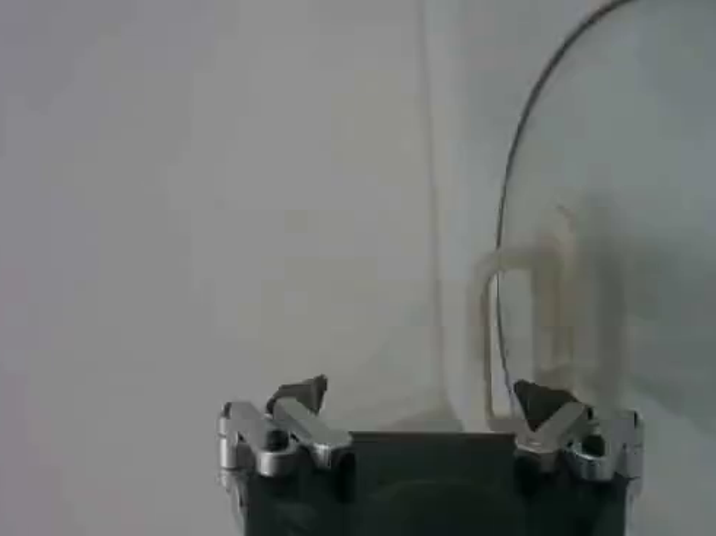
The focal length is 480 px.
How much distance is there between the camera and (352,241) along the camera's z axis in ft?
1.903

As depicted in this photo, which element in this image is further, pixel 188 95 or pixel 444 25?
pixel 188 95

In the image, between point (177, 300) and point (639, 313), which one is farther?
point (177, 300)

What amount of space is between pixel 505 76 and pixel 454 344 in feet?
1.026

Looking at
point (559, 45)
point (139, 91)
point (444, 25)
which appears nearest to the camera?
point (559, 45)

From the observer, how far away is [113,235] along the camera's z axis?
0.574 m

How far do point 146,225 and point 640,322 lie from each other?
52.6 cm

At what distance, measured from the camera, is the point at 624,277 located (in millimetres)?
214

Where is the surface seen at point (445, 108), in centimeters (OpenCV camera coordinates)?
(9.1, -16.5, 49.0)

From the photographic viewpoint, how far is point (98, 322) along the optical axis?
0.586 m

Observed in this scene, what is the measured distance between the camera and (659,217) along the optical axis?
0.619ft

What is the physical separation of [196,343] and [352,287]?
19.7cm

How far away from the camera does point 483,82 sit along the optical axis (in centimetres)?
37.4

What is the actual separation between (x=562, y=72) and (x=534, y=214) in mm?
85

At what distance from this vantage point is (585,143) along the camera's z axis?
0.772 feet

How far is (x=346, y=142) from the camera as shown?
22.26 inches

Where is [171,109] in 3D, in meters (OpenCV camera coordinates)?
(-0.208, -0.178, 0.558)
